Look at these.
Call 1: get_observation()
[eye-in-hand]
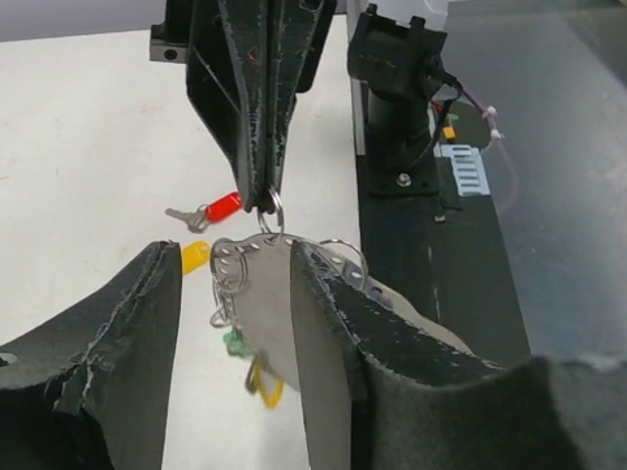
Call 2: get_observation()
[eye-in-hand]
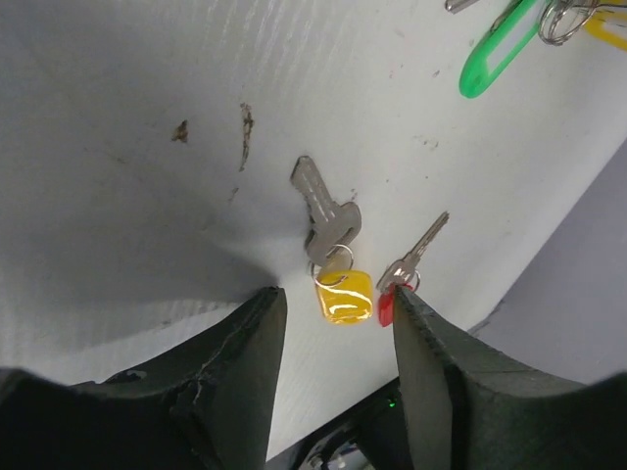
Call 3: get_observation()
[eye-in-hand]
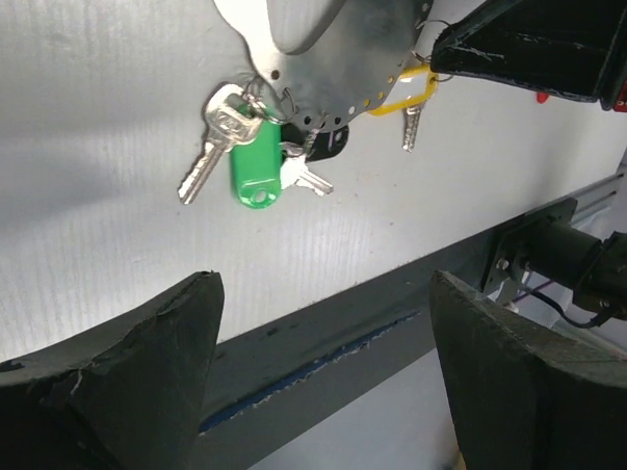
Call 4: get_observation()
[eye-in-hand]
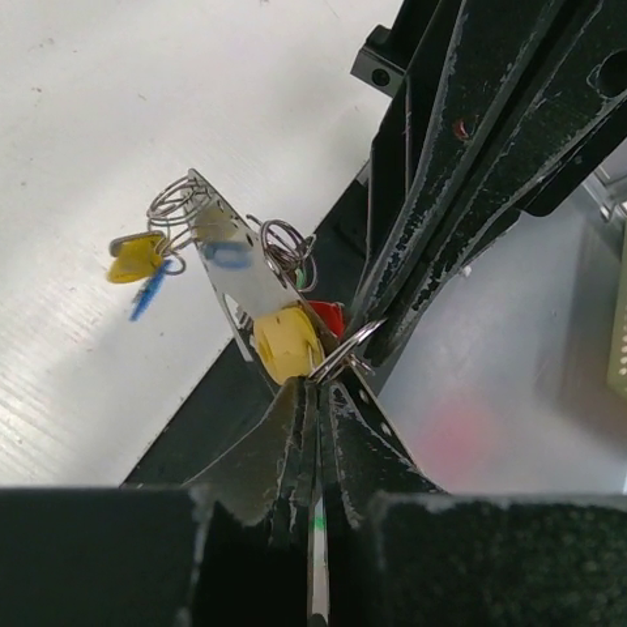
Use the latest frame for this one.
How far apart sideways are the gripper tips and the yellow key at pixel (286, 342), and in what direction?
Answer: Left by 0.7 cm.
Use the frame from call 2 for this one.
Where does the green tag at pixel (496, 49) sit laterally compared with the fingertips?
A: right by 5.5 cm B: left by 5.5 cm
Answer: A
